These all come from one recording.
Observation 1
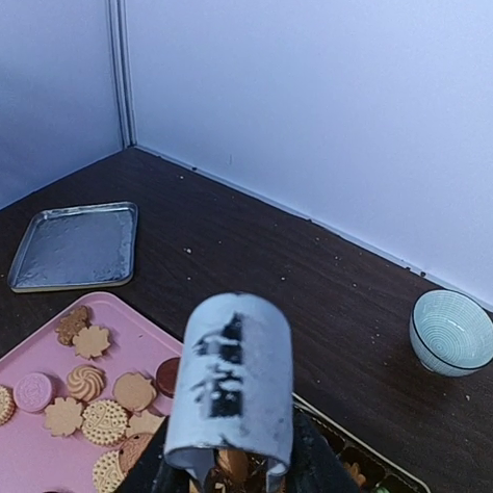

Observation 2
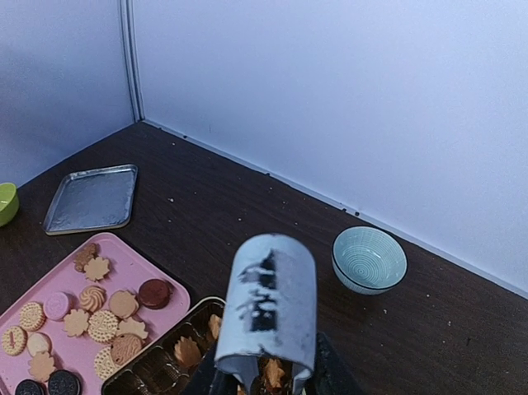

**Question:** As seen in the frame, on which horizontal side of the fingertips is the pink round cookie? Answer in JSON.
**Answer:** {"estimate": "left"}

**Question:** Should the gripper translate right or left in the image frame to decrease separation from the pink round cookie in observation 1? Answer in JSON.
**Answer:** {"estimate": "left"}

